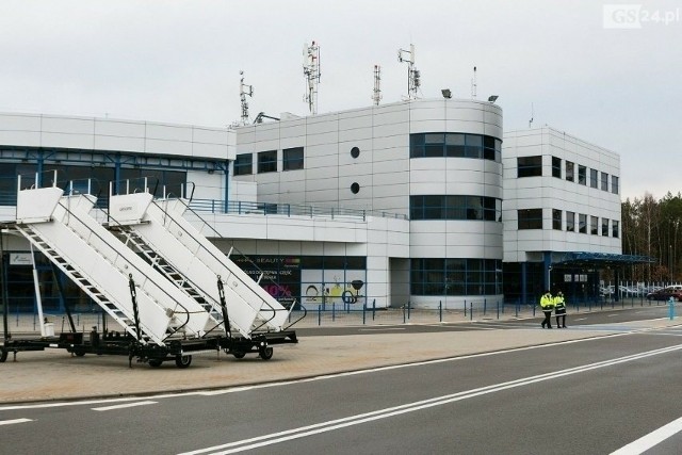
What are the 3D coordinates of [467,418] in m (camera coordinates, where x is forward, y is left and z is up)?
(9.94, -1.65, -2.50)

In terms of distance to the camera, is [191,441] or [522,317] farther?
[522,317]

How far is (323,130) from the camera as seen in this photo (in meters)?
51.9

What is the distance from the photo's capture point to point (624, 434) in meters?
8.85

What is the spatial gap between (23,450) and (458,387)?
7.41 metres

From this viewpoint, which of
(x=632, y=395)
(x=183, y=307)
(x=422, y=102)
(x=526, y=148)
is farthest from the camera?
(x=526, y=148)

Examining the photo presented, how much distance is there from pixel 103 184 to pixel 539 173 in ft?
101

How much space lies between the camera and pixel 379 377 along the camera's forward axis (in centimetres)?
1471

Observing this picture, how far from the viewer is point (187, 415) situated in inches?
404

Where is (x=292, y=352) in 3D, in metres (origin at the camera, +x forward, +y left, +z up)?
(19.84, 1.27, -3.26)

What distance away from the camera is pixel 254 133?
55812 mm

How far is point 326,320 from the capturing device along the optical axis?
1419 inches

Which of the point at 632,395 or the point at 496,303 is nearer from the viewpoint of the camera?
the point at 632,395

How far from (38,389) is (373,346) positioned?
426 inches

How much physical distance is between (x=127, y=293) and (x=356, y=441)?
9.06 metres

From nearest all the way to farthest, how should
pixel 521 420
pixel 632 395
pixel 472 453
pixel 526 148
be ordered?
pixel 472 453, pixel 521 420, pixel 632 395, pixel 526 148

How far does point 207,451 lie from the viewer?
791cm

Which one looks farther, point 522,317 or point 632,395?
point 522,317

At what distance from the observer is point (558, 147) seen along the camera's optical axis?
5628 cm

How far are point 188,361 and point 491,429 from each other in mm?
8522

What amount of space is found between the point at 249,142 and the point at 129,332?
135ft

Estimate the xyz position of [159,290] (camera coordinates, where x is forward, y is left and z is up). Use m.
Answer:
(16.23, 3.89, -1.34)

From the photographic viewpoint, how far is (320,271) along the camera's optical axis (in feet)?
141
